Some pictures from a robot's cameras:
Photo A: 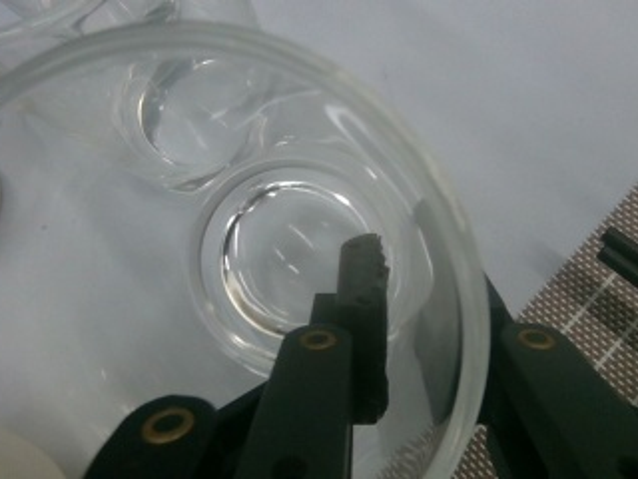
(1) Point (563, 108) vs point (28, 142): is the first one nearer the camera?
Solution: Yes
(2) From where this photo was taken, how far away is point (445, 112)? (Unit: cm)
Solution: Looks like 15.1 cm.
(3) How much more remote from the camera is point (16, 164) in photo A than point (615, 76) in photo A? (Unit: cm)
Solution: 5.1 cm, approximately.
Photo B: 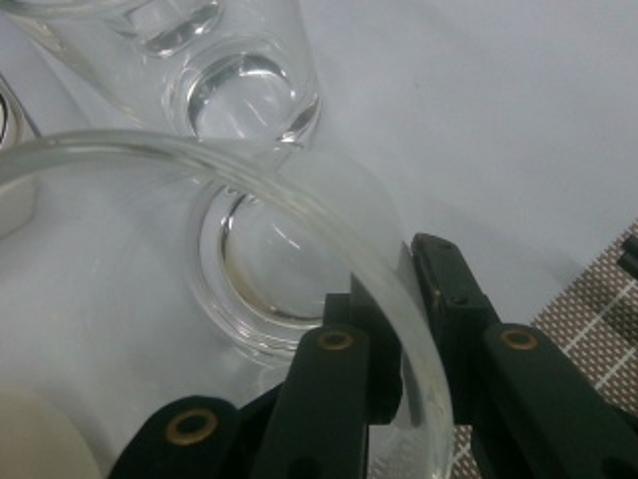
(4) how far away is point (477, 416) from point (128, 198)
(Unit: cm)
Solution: 15.5 cm or so.
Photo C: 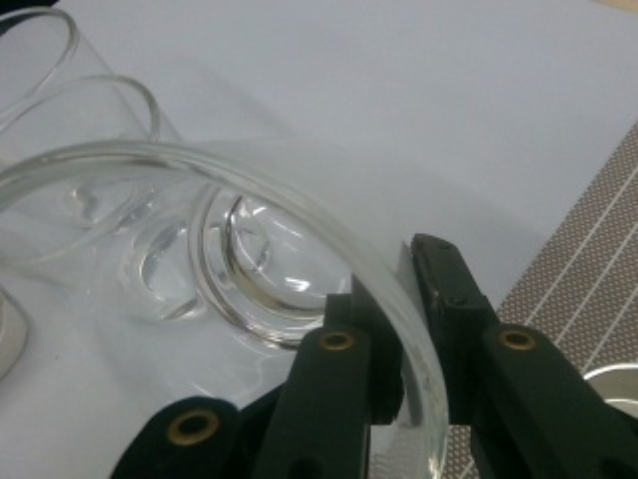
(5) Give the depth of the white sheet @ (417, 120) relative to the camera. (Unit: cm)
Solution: About 22.8 cm from the camera.
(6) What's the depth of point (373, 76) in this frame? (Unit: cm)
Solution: The camera is 25.1 cm from point (373, 76).
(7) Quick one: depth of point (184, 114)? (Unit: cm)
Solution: Approximately 27.7 cm.
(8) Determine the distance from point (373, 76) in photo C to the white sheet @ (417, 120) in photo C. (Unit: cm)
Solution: roughly 4.4 cm
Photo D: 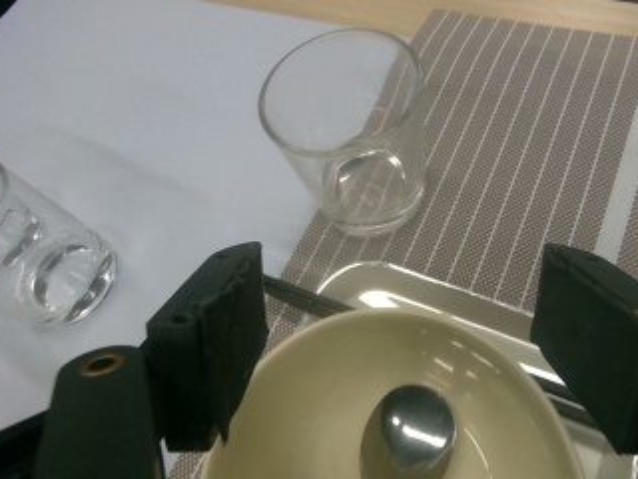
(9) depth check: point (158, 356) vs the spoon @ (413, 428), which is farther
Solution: The spoon @ (413, 428) sits farther back.
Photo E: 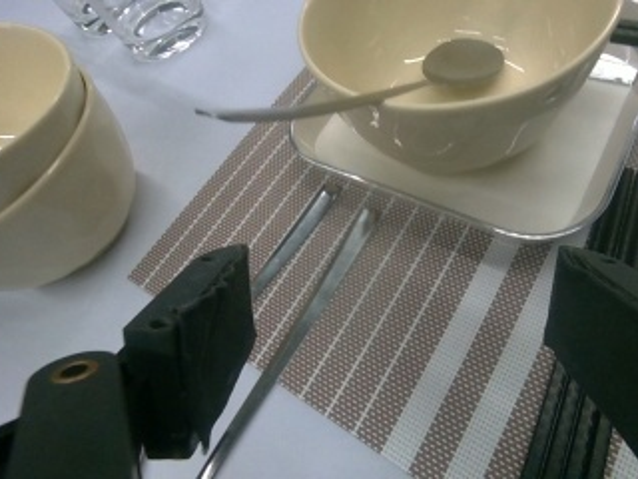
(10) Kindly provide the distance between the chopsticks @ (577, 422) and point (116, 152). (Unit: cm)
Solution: I'd say 22.4 cm.
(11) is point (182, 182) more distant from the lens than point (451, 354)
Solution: Yes
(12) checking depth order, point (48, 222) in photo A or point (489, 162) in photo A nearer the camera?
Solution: Point (489, 162) in photo A is nearer the lens.
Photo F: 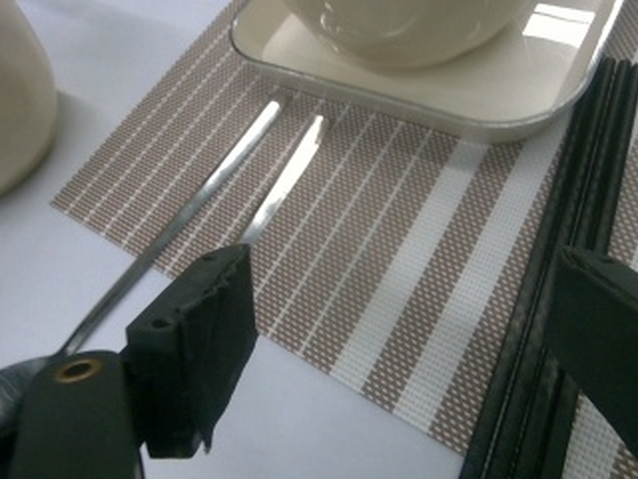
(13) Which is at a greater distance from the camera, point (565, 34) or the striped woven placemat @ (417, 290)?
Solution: Point (565, 34), it's more distant.
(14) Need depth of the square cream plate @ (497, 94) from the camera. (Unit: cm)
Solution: The square cream plate @ (497, 94) sits about 16.5 cm away.
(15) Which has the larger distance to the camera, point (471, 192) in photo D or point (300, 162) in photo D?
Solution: Looks like point (471, 192) in photo D.
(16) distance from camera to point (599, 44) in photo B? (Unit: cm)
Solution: The depth is 15.5 cm.
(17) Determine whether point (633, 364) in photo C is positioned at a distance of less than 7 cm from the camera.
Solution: No
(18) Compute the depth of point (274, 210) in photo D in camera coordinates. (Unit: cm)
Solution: Looks like 27.7 cm.
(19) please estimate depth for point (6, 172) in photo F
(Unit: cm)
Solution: 20.0 cm or so.
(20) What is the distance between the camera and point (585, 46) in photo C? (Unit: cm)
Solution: Estimated at 22.1 cm.
